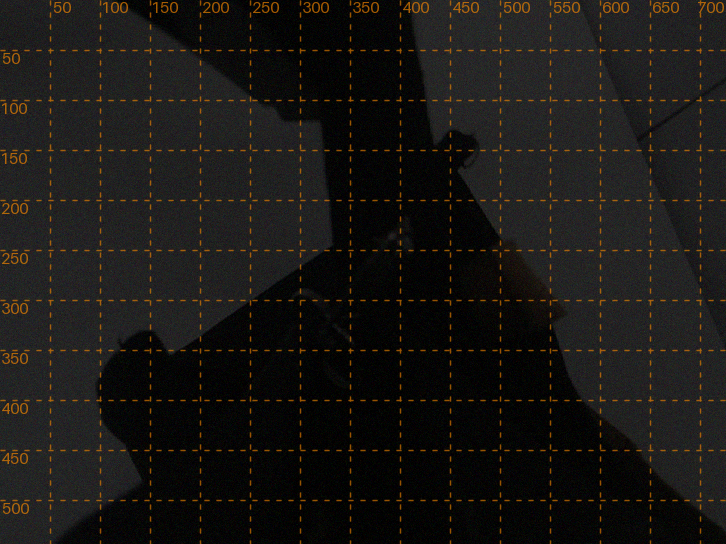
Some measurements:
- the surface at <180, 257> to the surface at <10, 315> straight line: 8.5 centimetres.
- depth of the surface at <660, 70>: 38.4 centimetres.
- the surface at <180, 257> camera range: 30.5 centimetres.
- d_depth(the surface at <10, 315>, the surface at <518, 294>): 12.9 centimetres.
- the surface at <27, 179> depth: 30.0 centimetres.
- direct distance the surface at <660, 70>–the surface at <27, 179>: 40.0 centimetres.
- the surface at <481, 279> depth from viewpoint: 15.8 centimetres.
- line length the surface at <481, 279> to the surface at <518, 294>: 1.2 centimetres.
